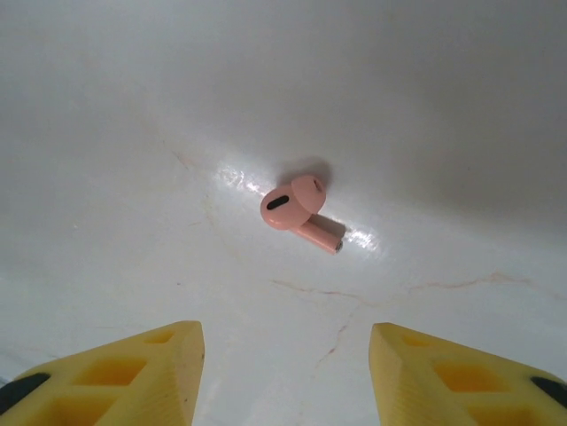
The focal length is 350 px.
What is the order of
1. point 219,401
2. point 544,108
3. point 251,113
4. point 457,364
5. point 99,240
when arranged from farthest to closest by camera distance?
1. point 219,401
2. point 99,240
3. point 251,113
4. point 544,108
5. point 457,364

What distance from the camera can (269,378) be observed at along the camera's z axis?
0.18 meters

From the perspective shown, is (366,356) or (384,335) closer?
(384,335)

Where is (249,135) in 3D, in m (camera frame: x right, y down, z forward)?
(-0.011, -0.026, 0.117)

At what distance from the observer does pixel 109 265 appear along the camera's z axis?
0.557 ft

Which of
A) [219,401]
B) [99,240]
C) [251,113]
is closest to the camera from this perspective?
[251,113]

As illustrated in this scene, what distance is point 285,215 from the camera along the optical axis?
115 mm

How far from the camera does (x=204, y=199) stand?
0.14 meters

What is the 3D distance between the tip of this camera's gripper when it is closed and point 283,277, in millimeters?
50

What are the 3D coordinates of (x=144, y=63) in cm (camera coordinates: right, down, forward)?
(-4.5, -4.9, 11.4)

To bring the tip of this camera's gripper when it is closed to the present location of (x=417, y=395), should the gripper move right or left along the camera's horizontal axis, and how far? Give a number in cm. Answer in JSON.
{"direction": "right", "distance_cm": 2.3}

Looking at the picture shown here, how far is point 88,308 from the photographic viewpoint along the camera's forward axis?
19.3cm

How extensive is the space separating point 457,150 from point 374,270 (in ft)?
0.17

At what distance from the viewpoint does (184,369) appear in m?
0.08

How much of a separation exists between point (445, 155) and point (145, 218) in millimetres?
117

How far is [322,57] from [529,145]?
0.06 meters

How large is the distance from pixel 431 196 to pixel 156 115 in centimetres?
9.7

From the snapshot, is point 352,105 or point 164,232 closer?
point 352,105

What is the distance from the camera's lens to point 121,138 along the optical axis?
0.429 ft

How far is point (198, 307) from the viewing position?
0.550 ft

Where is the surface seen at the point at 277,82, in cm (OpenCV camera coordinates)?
(-0.1, -4.0, 10.5)

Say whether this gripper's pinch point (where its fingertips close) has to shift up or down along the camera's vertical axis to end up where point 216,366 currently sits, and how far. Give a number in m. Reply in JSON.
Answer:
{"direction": "down", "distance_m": 0.049}

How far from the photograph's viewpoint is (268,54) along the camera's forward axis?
4.02 inches

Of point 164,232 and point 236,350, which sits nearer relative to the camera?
point 164,232

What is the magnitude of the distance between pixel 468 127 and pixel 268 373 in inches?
5.77

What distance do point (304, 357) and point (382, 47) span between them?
135mm

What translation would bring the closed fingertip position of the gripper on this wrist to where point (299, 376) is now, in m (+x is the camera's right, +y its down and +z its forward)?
(0.008, 0.048, 0.079)
